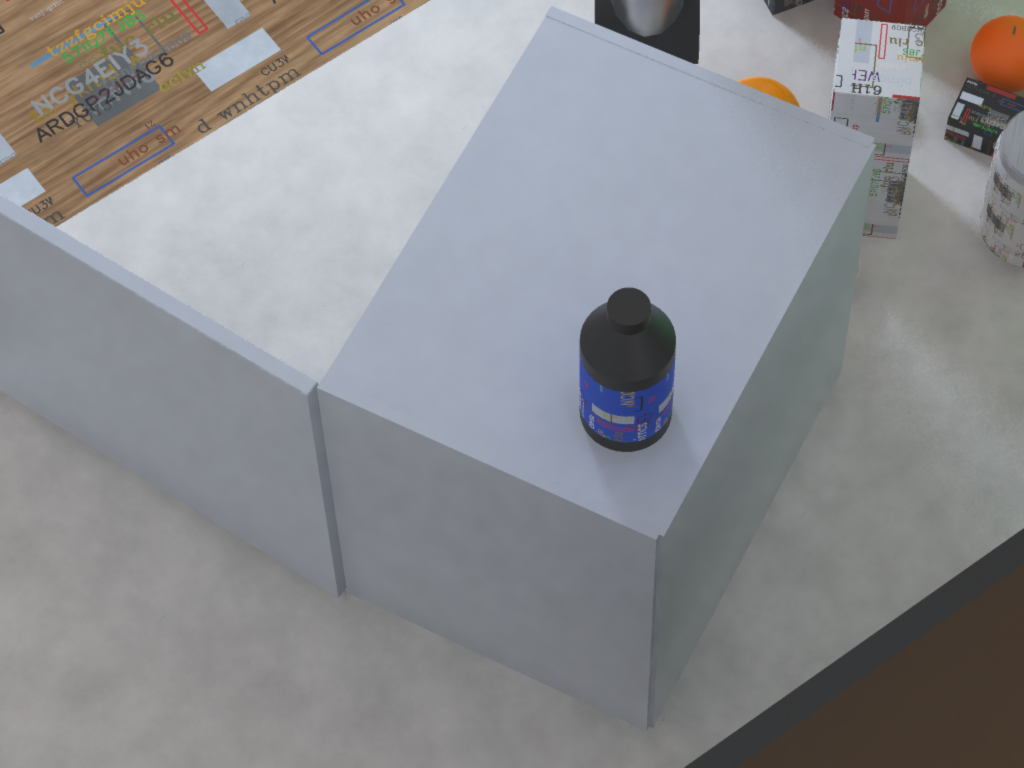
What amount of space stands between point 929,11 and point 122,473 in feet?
2.73

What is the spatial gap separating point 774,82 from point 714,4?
0.502 ft

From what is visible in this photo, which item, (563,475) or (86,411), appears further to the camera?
(86,411)

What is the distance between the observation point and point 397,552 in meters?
2.48

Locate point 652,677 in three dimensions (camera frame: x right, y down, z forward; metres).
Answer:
(0.109, 0.227, 2.450)

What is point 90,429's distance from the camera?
8.633ft

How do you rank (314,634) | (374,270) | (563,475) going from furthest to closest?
1. (374,270)
2. (314,634)
3. (563,475)

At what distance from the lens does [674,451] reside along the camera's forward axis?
2.26 metres

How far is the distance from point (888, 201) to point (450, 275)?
522 mm

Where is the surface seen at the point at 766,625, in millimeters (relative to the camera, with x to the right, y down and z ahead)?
(207, 196, 2578)

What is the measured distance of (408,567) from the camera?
2490mm

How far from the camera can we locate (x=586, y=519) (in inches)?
88.81

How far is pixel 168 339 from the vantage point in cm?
236.5

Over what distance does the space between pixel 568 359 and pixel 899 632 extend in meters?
0.35

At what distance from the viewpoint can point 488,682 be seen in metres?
2.56

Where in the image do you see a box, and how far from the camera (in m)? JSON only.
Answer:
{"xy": [880, 106], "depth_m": 2.577}

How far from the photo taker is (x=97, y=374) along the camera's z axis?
251.7 cm

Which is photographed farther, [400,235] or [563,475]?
[400,235]
